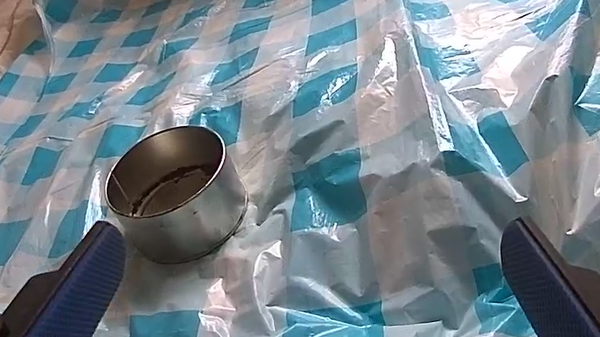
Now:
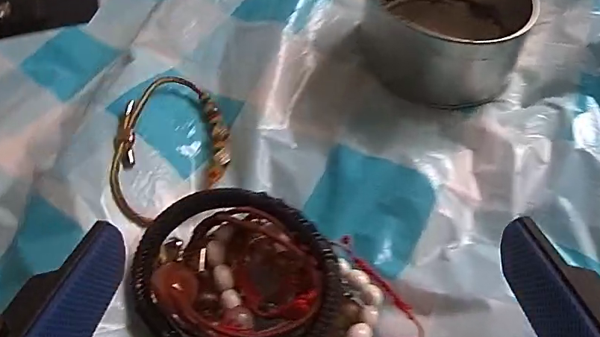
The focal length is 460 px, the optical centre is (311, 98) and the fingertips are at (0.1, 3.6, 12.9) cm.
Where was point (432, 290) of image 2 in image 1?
out of view
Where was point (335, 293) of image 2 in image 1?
out of view
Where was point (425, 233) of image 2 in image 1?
out of view
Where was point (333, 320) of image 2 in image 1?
out of view
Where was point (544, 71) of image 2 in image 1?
[266, 189]
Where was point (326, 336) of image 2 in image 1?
out of view
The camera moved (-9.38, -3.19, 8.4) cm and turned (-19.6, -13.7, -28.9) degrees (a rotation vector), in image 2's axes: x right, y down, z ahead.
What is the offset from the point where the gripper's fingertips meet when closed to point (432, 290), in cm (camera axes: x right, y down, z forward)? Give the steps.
Match in image 1: out of view, so can't triangulate
Depth ≈ 15.7 cm
Right of the camera ≈ 4.5 cm
Down from the camera ≈ 7.2 cm
From the fingertips = (right, down, depth) − fingertips = (4.5, 7.2, 15.7) − (0.1, 3.6, 12.9) = (4.4, 3.6, 2.8) cm
Between the fingers? no
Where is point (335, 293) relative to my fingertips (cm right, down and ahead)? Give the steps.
Match in image 1: out of view, so can't triangulate
Depth ≈ 14.0 cm
Right of the camera ≈ 0.8 cm
Down from the camera ≈ 6.3 cm
From the fingertips = (right, down, depth) − fingertips = (0.8, 6.3, 14.0) − (0.1, 3.6, 12.9) = (0.7, 2.7, 1.1) cm
Between the fingers? no
